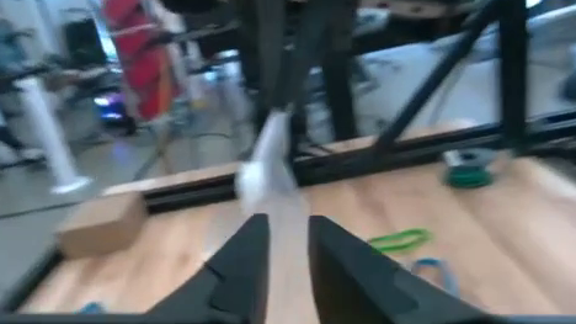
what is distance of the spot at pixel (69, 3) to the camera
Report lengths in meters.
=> Its depth is about 3.744 meters.
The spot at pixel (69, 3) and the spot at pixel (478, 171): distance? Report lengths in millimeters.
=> 4287 millimeters or so.
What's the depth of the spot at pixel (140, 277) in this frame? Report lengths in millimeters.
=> About 507 millimeters from the camera.
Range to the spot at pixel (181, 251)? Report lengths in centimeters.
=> Depth: 54.8 centimeters.
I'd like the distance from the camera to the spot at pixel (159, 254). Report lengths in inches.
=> Roughly 21.7 inches.
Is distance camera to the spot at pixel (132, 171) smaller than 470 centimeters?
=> yes
